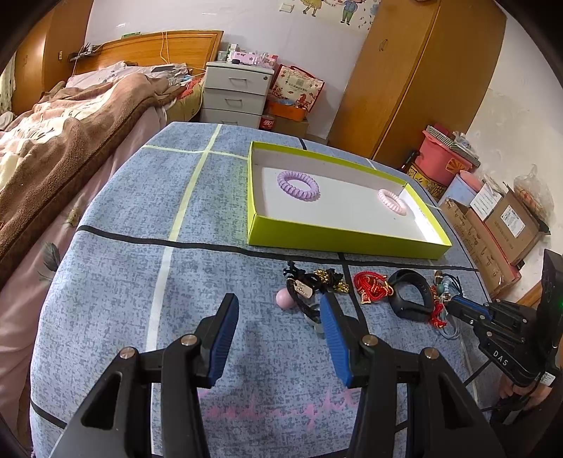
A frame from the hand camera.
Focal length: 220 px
Compute the depth of the patterned blue cloth seen at [141, 282] in camera coordinates.
13.1 cm
What's the depth to the lime-green shallow box seen at [338, 238]?
18.8 cm
How far back from the pink bead seen at [284, 298] is the black wristband seen at [410, 294] along the optical axis?
4.7 cm
Where along the depth axis is the spot at pixel [392, 189], counting from the camera?
33.4 cm
Give me the depth of the gold tag seen at [304, 289].
15.8 cm
Which is more close to camera, the spot at pixel [307, 130] or the spot at pixel [296, 139]?
The spot at pixel [296, 139]
